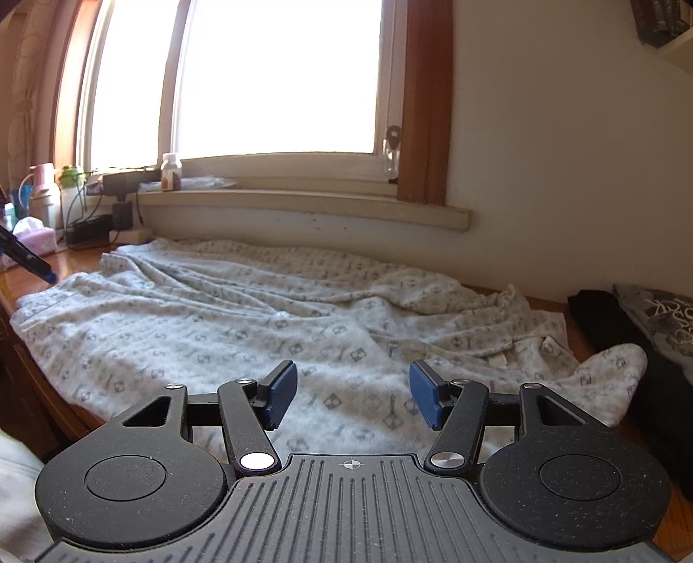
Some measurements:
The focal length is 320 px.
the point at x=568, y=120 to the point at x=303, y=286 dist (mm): 444
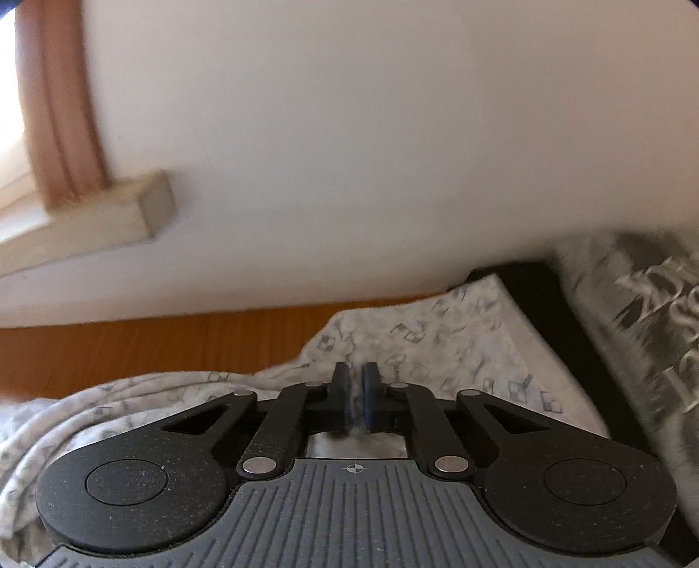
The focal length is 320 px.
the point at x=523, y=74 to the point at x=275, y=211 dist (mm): 187
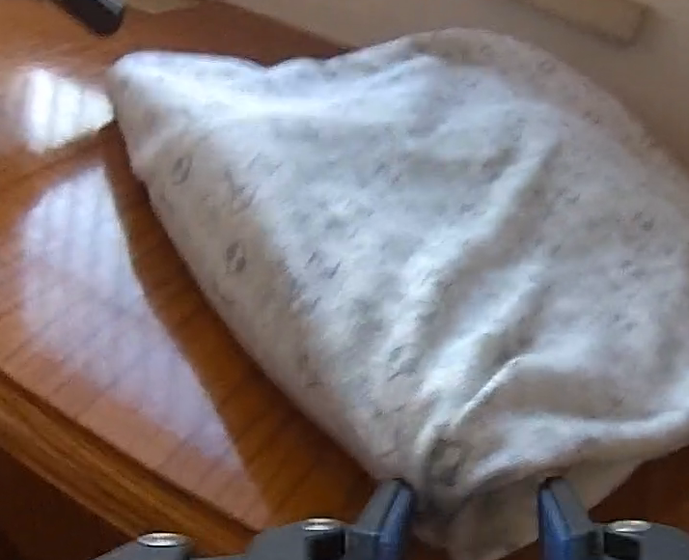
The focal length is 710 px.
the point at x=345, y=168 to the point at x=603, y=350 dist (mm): 111
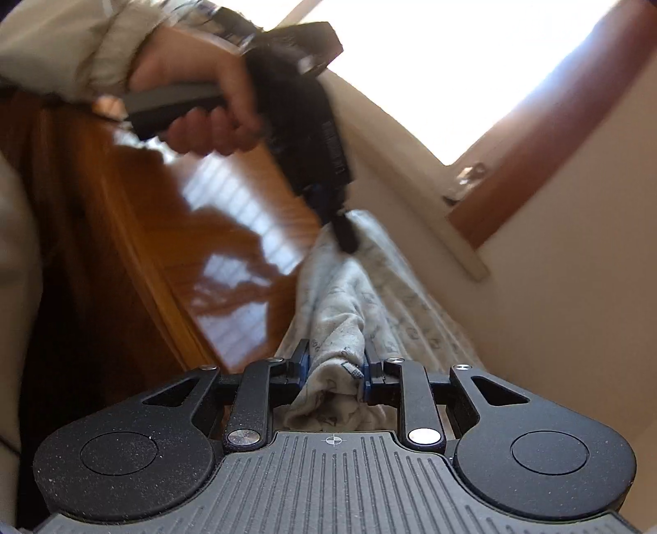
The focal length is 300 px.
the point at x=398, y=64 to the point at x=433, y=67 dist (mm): 85
